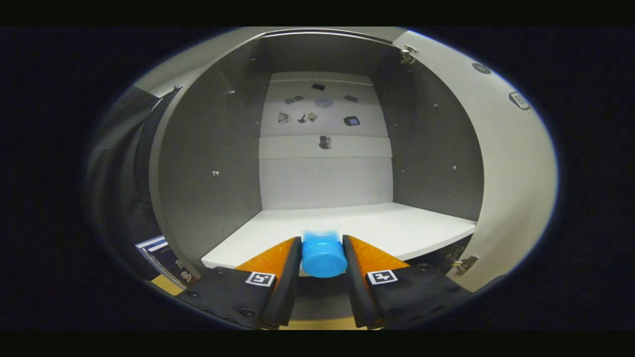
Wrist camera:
Give me the difference in range between the back panel near (322,109) and the open cabinet near (213,163), the first being farther. (in centimetres) Answer in a sentence. Answer: Behind the open cabinet near (213,163), at a greater camera distance, sits the back panel near (322,109), by 27.0 cm.
Roughly how far is the open cabinet near (213,163) from the back panel near (322,109) in the actual scene? (in centimetres) Answer in a sentence. Answer: distance from the open cabinet near (213,163) to the back panel near (322,109) is roughly 39.5 cm
I'm trying to figure out how much farther back the spot at pixel (392,180) is than the spot at pixel (449,145). Any idea? (in centimetres) Answer in a sentence. Answer: From the camera, the spot at pixel (392,180) is more distant than the spot at pixel (449,145) by 25.0 cm.
Which is closer to where the photo was taken from, the spot at pixel (411,106) or the spot at pixel (351,252)? Answer in a sentence. Answer: Between the spot at pixel (411,106) and the spot at pixel (351,252), the one more in the foreground is the spot at pixel (351,252).
Give me the range from the camera to the spot at pixel (337,182). (in centimetres) Answer in a sentence. Answer: Seen from the camera, the spot at pixel (337,182) lies at a depth of 46.7 cm.
Depth to the spot at pixel (423,214), please. (in centimetres) Answer in a sentence. Answer: The scene depth at the spot at pixel (423,214) is 29.6 cm.
